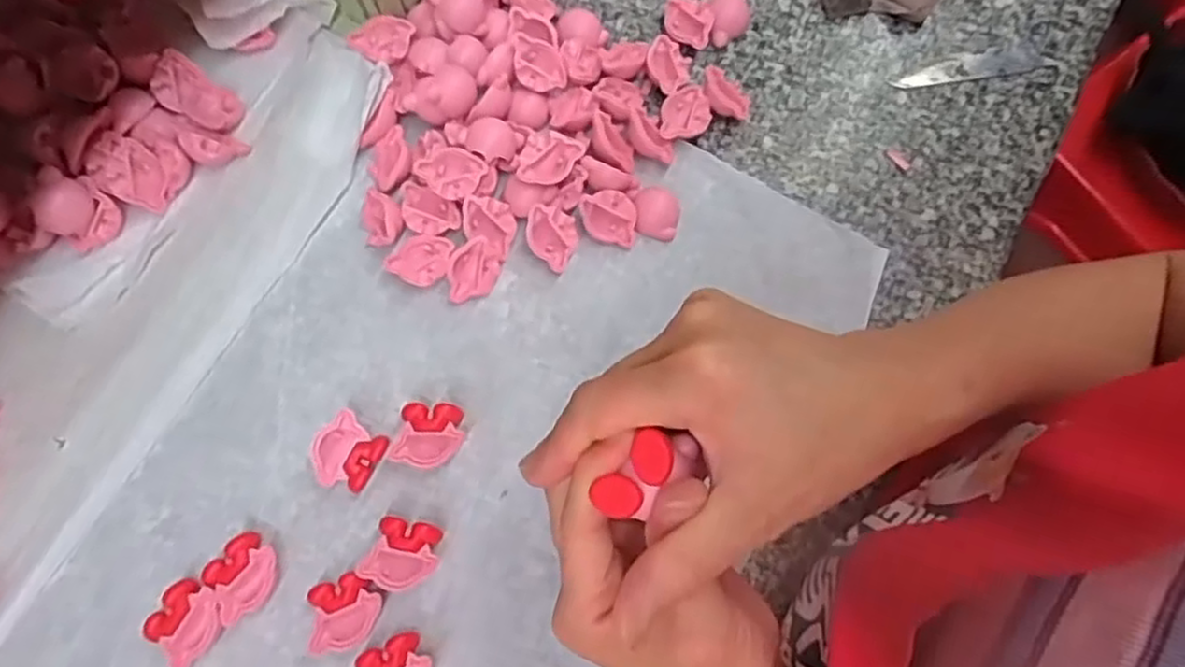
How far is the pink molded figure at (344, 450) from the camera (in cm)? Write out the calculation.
Edge pixels: (363, 427), (321, 485)
True size ~ 3.8 cm
Size in the image = sqrt((363 - 321)**2 + (485 - 427)**2) = 72 px
Focal length ~ 730 px
Depth = focal length * true size / size in the image = 730 * 3.8 / 72 = 38.5 cm
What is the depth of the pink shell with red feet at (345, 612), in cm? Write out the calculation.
Edge pixels: (345, 573), (345, 651)
True size ~ 3.8 cm
Size in the image = 651 - 573 = 78 px
Depth = focal length * true size / size in the image = 730 * 3.8 / 78 = 35.6 cm
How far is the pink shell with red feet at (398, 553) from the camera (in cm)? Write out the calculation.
Edge pixels: (423, 521), (384, 590)
True size ~ 4.0 cm
Size in the image = sqrt((423 - 384)**2 + (590 - 521)**2) = 79 px
Depth = focal length * true size / size in the image = 730 * 4.0 / 79 = 37.0 cm
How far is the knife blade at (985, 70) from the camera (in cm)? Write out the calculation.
Edge pixels: (889, 84), (1056, 61)
True size ~ 10.5 cm
Size in the image = sqrt((1056 - 889)**2 + (84 - 61)**2) = 169 px
Depth = focal length * true size / size in the image = 730 * 10.5 / 169 = 45.4 cm
